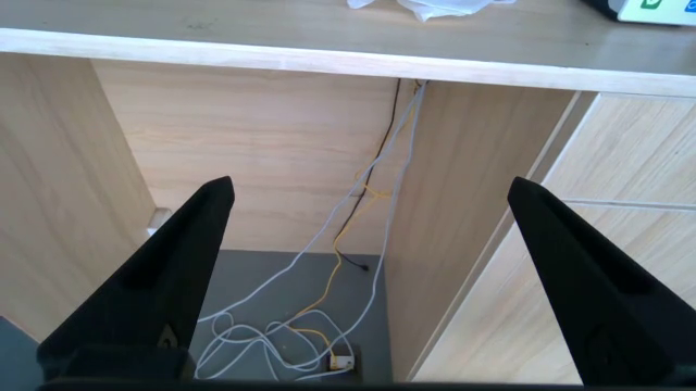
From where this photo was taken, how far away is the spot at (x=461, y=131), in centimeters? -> 61.3 cm, roughly.
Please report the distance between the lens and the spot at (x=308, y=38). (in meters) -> 0.287 m from the camera.
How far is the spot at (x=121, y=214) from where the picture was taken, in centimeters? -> Close to 96.4 cm.
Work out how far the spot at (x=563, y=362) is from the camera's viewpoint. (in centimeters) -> I'd estimate 74.5 cm.
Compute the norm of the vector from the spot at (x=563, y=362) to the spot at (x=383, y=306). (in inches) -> Estimated: 21.7 in.
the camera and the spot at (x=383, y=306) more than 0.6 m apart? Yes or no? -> Yes.
